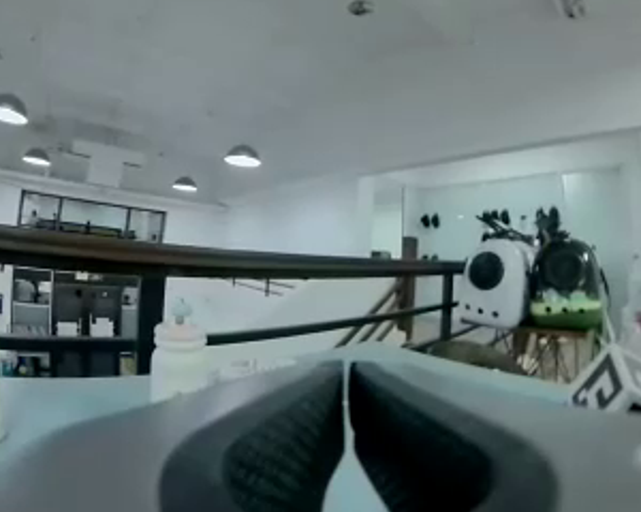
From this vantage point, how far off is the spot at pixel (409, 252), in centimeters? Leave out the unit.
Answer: 387.9
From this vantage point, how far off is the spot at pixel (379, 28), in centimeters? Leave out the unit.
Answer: 307.6
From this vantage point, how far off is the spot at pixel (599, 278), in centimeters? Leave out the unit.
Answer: 120.8
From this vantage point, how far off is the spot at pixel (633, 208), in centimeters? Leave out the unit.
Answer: 334.5
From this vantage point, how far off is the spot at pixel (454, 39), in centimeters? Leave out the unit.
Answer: 292.3
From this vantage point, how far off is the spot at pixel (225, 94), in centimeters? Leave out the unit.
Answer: 469.3
